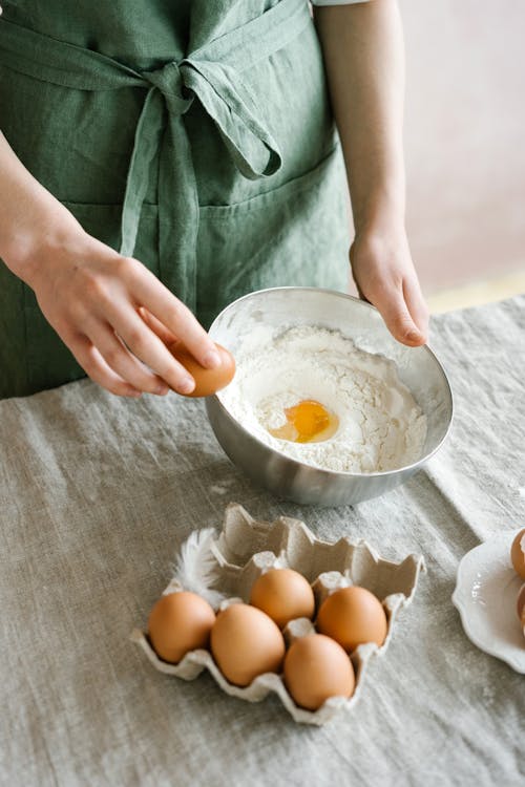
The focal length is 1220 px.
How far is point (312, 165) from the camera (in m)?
1.02
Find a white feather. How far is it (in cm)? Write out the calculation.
Location: (198, 567)
Endpoints: (194, 530), (214, 608)
Size in the image = sqrt((214 - 194)**2 + (608 - 530)**2) = 81 px
Actual size ~ 5.1 cm
Depth = focal length * actual size / size in the image = 1220 * 5.1 / 81 = 76.8 cm
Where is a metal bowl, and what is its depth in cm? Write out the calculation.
Location: (363, 338)
Endpoints: (244, 296), (401, 481)
Size in the image = sqrt((401 - 244)**2 + (481 - 296)**2) = 243 px
Actual size ~ 17.9 cm
Depth = focal length * actual size / size in the image = 1220 * 17.9 / 243 = 89.9 cm
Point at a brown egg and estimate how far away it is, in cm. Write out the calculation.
Location: (246, 643)
Endpoints: (231, 604), (257, 674)
Size in the image = sqrt((257 - 231)**2 + (674 - 604)**2) = 75 px
Actual size ~ 4.3 cm
Depth = focal length * actual size / size in the image = 1220 * 4.3 / 75 = 69.9 cm
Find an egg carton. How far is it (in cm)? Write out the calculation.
Location: (320, 572)
Endpoints: (133, 631), (423, 570)
Size in the image = sqrt((423 - 133)**2 + (631 - 570)**2) = 296 px
Actual size ~ 19.0 cm
Depth = focal length * actual size / size in the image = 1220 * 19.0 / 296 = 78.3 cm
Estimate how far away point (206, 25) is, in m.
0.87
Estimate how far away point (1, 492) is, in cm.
85.2
